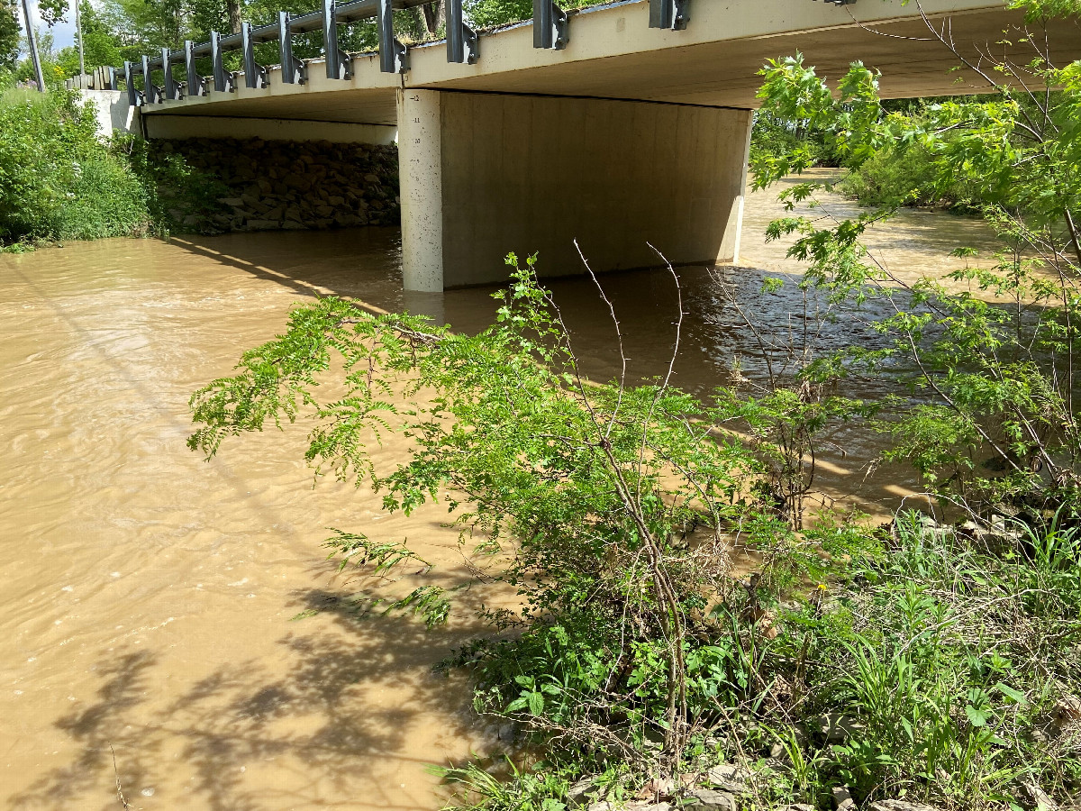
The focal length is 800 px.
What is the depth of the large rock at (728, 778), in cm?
310.7
